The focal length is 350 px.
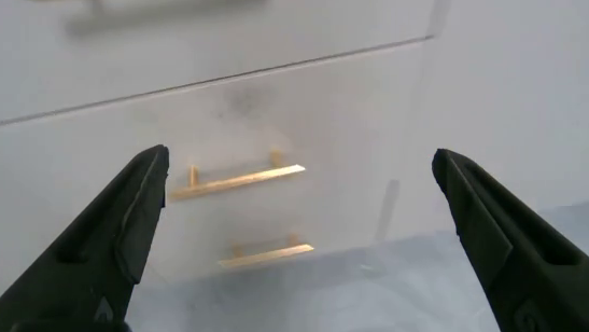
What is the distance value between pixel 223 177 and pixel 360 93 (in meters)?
0.18

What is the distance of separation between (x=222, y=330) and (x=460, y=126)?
57.5 centimetres

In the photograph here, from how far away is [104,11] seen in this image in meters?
0.24

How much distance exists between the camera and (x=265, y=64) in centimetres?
31.0

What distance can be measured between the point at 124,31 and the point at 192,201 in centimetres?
23.2

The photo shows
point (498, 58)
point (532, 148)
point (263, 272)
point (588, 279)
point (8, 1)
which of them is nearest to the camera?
point (588, 279)

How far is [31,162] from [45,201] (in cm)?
7.0

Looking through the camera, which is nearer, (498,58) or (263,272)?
(498,58)

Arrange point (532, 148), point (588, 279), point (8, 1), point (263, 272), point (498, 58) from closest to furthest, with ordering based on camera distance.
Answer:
point (588, 279)
point (8, 1)
point (498, 58)
point (532, 148)
point (263, 272)

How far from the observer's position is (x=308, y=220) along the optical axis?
555 mm

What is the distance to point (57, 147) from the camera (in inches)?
12.81

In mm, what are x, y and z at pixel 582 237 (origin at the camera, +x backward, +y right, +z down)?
(-735, 571, 143)

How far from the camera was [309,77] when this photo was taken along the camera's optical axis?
0.33m

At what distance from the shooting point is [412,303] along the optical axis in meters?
0.69

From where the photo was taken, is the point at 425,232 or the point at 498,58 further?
the point at 425,232

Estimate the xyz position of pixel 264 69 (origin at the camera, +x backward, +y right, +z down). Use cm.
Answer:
(-31.5, -2.7, -8.6)

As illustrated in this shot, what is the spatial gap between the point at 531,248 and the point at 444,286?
69.1cm

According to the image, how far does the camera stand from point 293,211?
1.709ft

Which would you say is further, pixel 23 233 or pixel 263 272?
pixel 263 272

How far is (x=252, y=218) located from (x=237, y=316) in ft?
1.03

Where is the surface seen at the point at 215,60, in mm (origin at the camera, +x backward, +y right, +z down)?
(-294, -66, -88)

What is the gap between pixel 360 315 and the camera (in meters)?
0.69

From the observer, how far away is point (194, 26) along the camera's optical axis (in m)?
0.27
